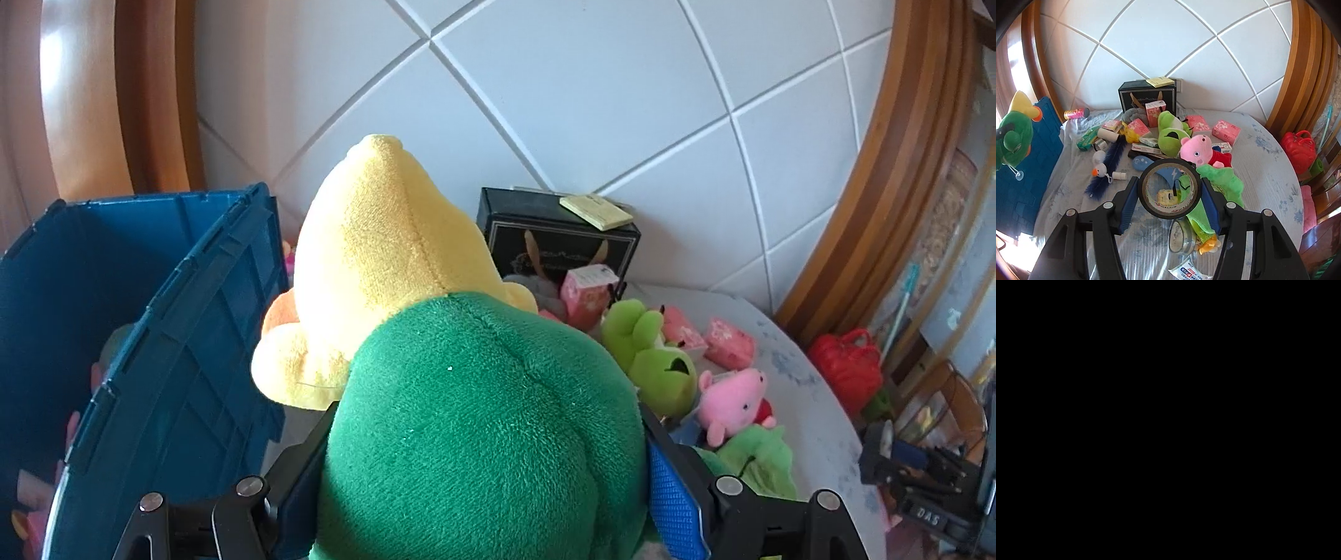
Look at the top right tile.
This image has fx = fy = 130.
- Say whether the green frog plush at pixel column 1170, row 133 is located less than 30 cm from the camera that shot this.
- no
- how far the blue feather toy at pixel column 1114, row 155 from the green frog plush at pixel column 1170, row 133
- roughly 25.6 cm
- Is the green cloth at pixel column 1222, row 183 nearer the camera than the surface at column 1106, row 236, or is it the reverse?
- the surface at column 1106, row 236
